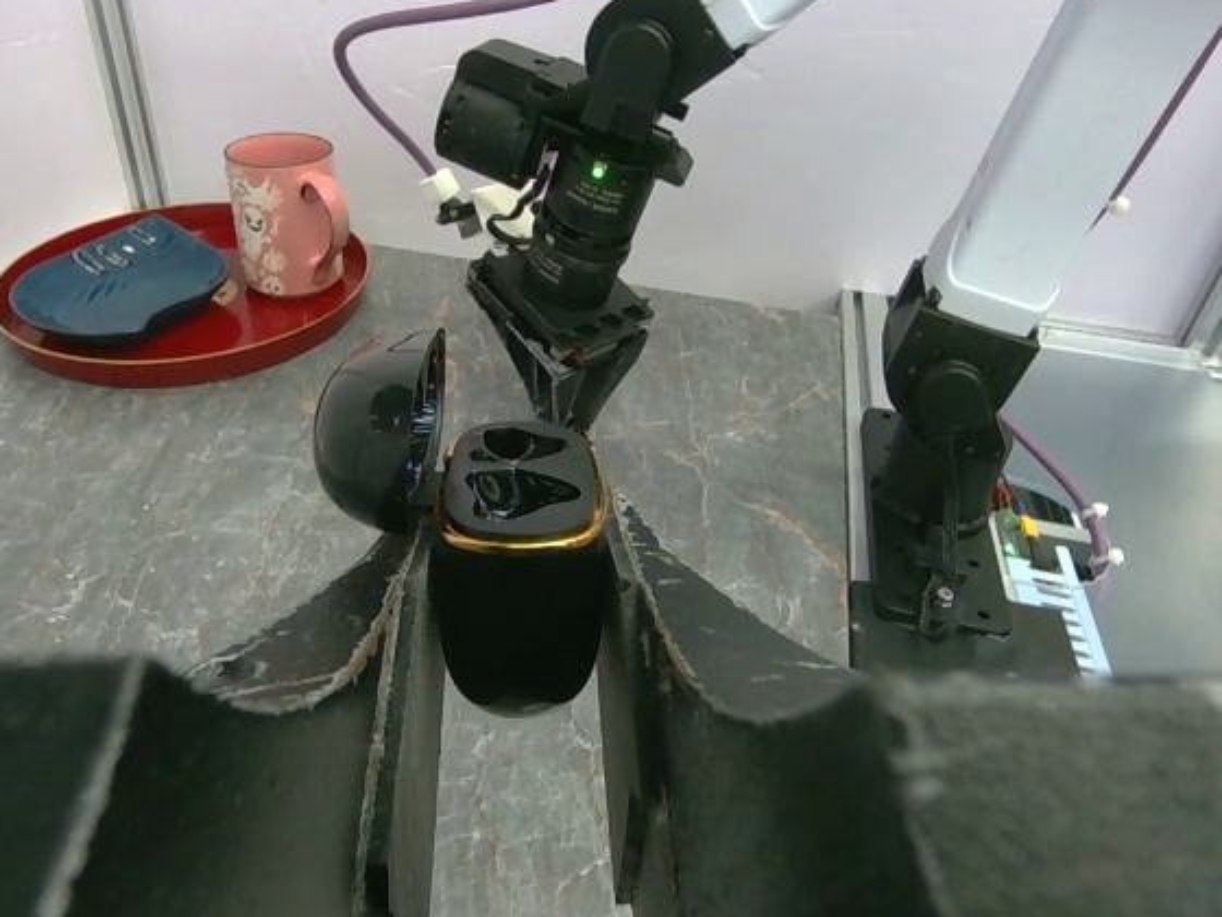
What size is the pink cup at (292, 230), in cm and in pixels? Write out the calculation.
Actual span ≈ 13.7 cm
Endpoints: (277, 133), (303, 293)
Apparent span = √((303 - 277)² + (293 - 133)²) = 162 px
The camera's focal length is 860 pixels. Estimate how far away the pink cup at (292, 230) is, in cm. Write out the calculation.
Depth = focal length × actual span / apparent span = 860 × 13.7 / 162 = 72.7 cm
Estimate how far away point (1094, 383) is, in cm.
67.0
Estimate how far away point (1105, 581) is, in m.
0.489
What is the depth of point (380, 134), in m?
0.822
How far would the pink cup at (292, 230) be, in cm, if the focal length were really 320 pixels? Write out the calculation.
Depth = focal length × actual span / apparent span = 320 × 13.7 / 162 = 27.1 cm
